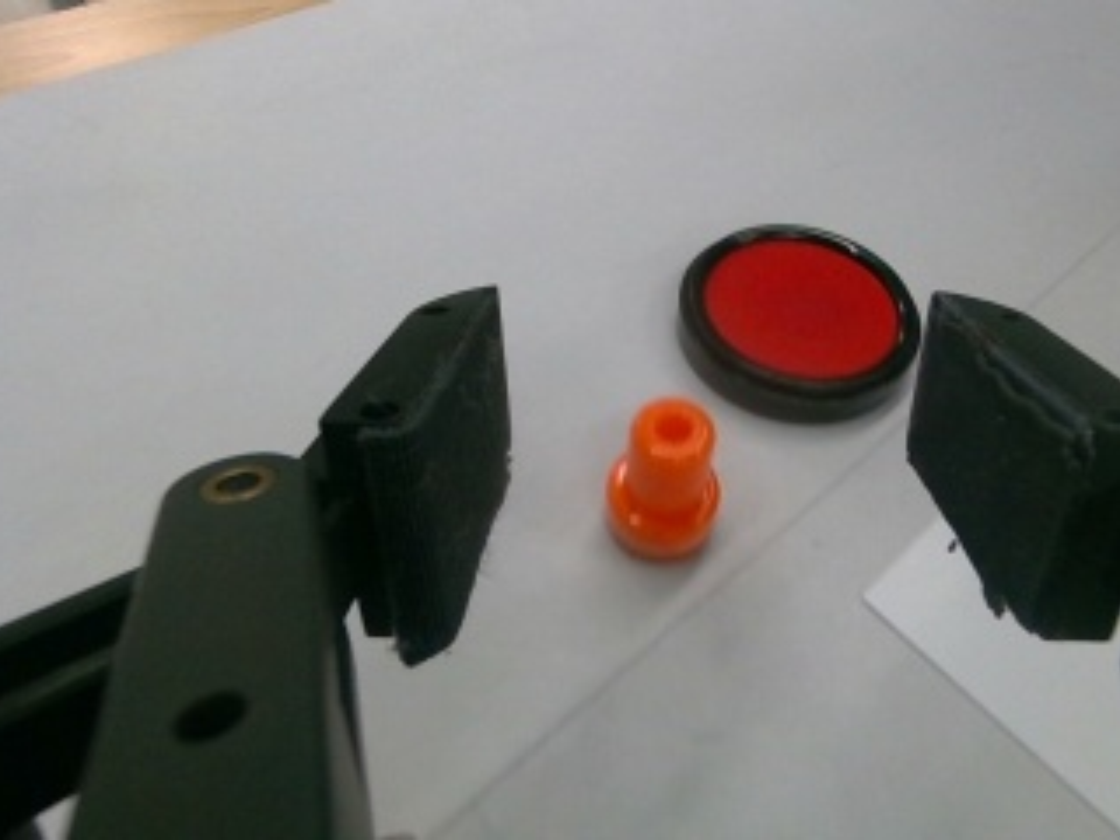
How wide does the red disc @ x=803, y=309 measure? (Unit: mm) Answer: 55 millimetres, roughly.
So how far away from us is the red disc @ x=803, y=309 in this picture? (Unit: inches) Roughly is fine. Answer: I'd say 8 inches.
